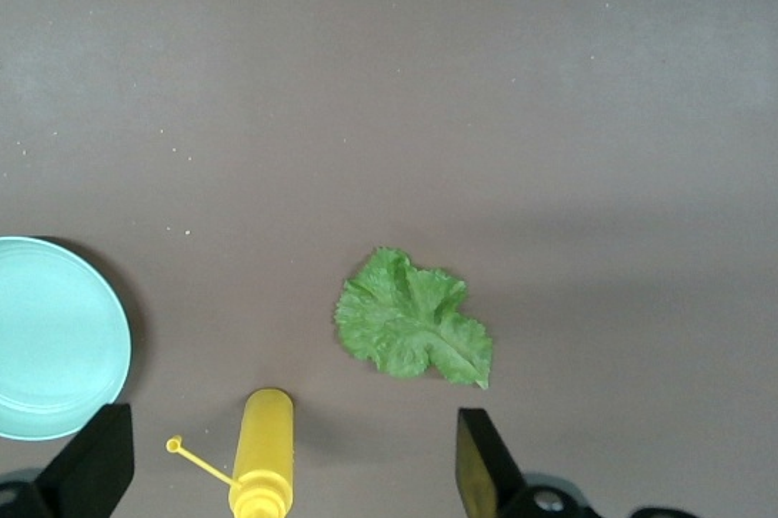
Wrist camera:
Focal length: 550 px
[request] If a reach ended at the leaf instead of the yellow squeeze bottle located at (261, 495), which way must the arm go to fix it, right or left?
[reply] left
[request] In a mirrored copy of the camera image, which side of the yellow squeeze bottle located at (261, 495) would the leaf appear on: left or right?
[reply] left
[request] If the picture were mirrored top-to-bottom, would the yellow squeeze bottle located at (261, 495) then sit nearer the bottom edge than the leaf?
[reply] no
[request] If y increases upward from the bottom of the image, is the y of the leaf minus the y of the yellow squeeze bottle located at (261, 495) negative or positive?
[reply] positive
